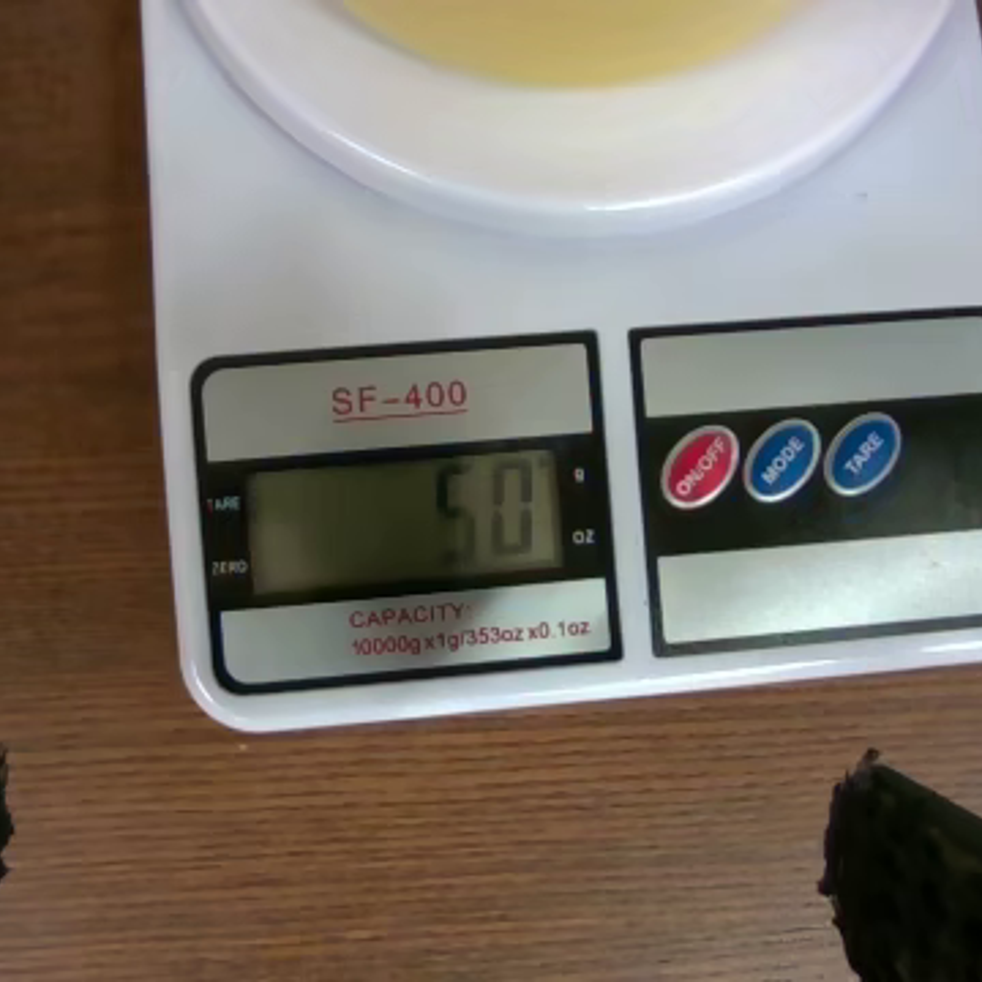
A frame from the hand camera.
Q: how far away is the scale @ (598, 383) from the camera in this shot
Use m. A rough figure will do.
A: 0.15 metres.
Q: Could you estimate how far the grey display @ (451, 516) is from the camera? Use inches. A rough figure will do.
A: 6 inches.
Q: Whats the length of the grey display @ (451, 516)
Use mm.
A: 52 millimetres.
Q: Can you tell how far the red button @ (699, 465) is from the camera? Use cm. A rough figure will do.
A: 15 centimetres.
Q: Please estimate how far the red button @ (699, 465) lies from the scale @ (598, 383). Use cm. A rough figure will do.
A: 2 centimetres.
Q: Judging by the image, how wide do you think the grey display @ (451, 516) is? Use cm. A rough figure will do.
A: 2 centimetres.
